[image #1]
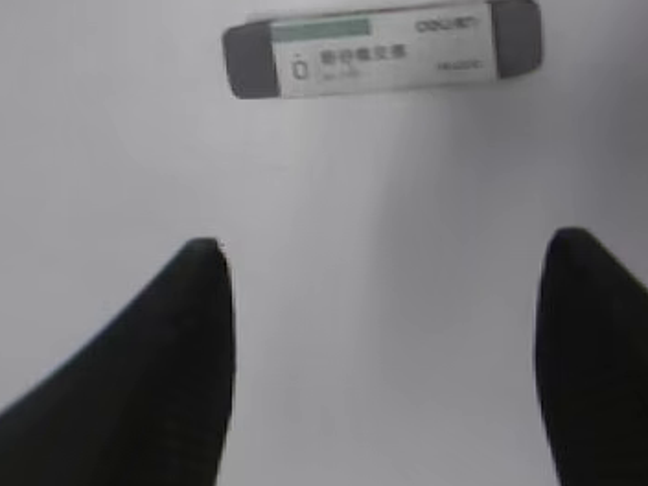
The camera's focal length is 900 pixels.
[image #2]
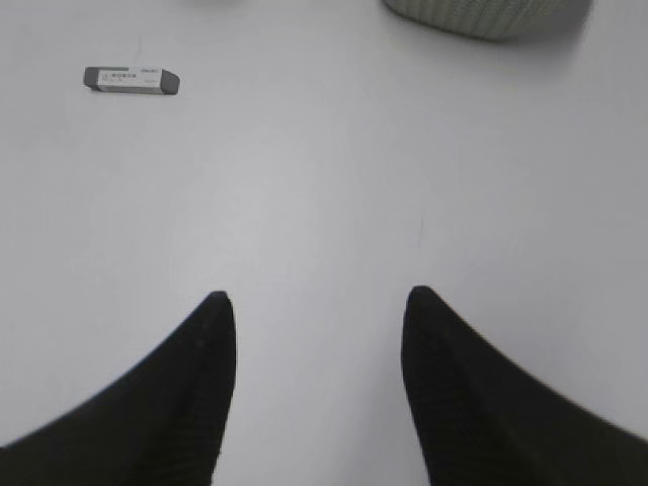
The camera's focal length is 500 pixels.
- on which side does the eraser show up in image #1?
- right
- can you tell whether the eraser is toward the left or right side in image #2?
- left
